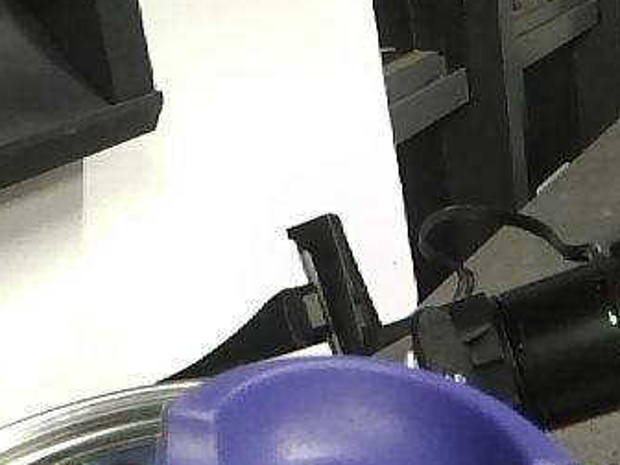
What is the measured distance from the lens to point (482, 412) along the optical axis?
126mm

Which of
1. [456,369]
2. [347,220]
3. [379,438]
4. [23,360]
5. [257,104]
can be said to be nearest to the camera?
[379,438]

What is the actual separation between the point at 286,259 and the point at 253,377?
652 millimetres

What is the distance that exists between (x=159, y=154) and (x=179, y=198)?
3.7cm

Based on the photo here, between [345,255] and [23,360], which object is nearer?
[345,255]

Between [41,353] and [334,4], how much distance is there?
0.418 m

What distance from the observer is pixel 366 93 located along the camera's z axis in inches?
34.35

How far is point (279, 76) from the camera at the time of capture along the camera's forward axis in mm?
761

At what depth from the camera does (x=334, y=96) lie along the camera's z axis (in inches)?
32.64

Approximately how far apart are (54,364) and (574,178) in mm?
920

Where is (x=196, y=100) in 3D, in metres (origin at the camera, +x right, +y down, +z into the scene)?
(-0.083, -0.096, 0.679)

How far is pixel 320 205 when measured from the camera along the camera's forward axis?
0.817 m

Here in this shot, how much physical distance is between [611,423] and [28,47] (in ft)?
1.650

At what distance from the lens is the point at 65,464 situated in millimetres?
251

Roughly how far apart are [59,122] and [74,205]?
0.098 metres

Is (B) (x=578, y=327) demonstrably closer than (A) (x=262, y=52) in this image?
Yes

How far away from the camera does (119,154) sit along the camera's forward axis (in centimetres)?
61.9

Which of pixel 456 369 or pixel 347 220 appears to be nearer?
pixel 456 369

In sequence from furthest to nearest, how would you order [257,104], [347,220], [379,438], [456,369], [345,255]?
1. [347,220]
2. [257,104]
3. [345,255]
4. [456,369]
5. [379,438]

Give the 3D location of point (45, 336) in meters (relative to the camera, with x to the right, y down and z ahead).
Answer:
(-0.163, 0.065, 0.573)

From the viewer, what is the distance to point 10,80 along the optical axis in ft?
1.641

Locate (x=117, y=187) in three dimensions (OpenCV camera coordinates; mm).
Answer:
(-128, -30, 618)

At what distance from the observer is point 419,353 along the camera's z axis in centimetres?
33.3
